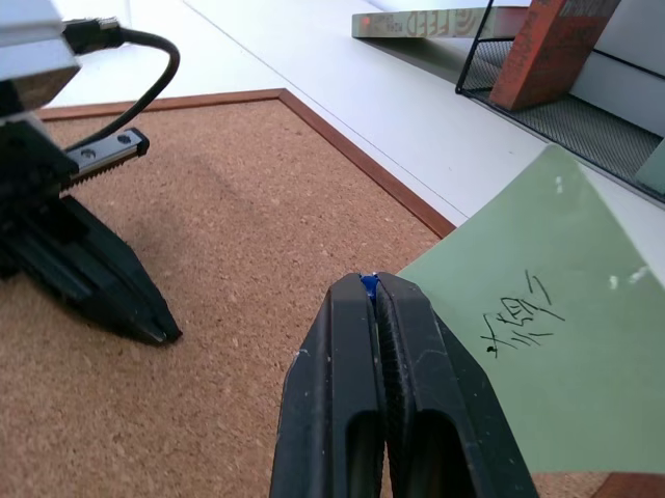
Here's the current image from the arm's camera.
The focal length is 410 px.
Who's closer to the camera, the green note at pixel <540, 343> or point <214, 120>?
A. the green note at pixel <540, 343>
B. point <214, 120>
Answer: A. the green note at pixel <540, 343>
